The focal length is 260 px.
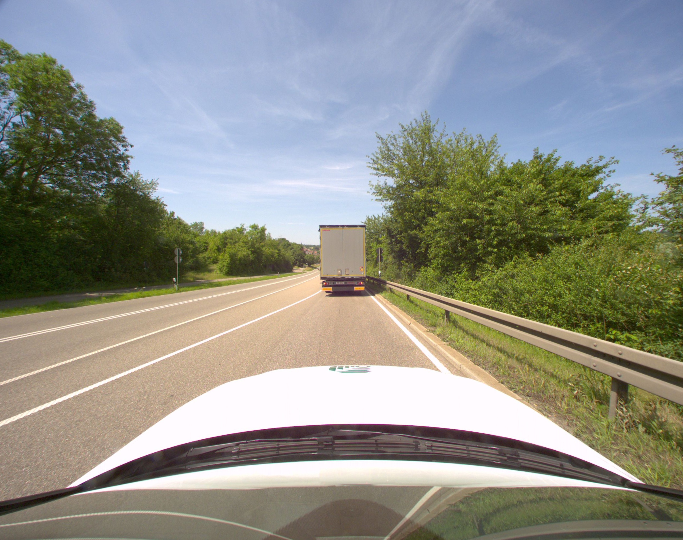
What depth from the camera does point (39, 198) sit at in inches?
815

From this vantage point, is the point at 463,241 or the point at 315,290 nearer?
the point at 463,241

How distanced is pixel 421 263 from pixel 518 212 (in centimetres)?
993

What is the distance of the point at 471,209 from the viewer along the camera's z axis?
33.9 feet

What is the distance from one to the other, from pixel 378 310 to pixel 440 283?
4.84 metres

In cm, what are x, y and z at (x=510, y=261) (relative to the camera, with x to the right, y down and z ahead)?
(522, -20, 811)

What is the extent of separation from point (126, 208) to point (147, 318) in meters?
19.8

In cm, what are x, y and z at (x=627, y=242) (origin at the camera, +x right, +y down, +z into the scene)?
(765, -69, 696)

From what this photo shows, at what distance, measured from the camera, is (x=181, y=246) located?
106ft

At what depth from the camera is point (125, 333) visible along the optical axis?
640 cm

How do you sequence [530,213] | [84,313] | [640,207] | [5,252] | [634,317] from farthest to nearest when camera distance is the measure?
[5,252] → [84,313] → [530,213] → [634,317] → [640,207]

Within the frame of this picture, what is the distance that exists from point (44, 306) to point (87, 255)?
10560 mm

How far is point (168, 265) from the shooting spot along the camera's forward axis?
31.8m

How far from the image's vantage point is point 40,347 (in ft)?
17.5

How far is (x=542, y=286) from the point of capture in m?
6.30

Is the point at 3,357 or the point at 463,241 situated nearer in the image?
the point at 3,357

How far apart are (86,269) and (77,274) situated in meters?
0.72

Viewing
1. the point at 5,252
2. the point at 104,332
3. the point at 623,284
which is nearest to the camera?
the point at 623,284

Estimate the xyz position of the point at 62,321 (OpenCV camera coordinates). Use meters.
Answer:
(-9.11, 1.66, 8.19)

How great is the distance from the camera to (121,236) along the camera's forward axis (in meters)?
23.5

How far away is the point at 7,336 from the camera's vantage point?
20.8ft

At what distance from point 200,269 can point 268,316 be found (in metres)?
53.4

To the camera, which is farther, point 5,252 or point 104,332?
point 5,252
